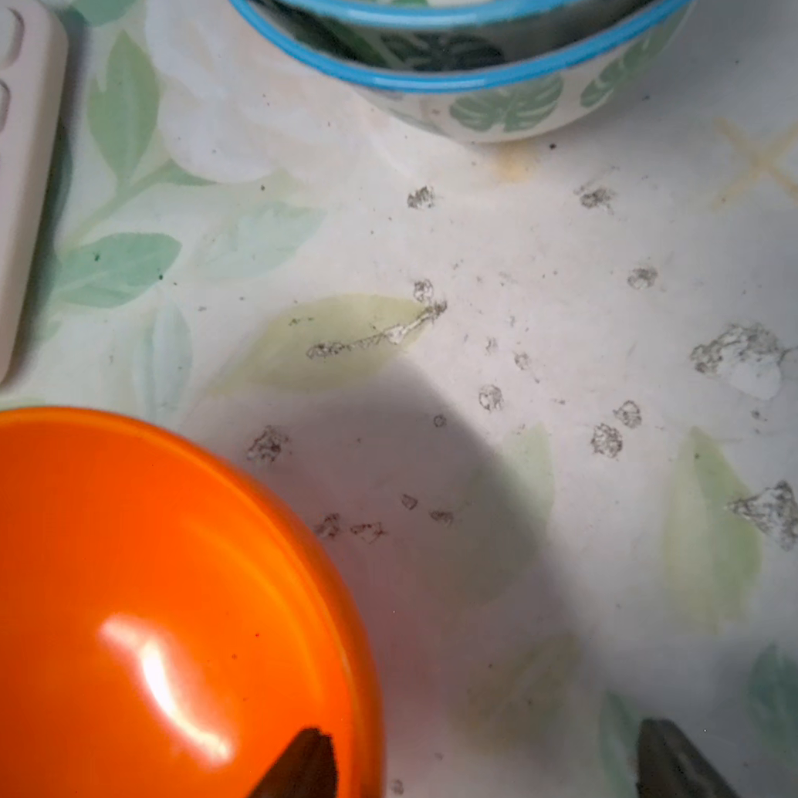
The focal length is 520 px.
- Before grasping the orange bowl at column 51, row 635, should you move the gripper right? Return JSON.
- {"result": false}
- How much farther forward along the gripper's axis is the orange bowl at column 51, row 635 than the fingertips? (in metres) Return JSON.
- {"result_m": 0.029}
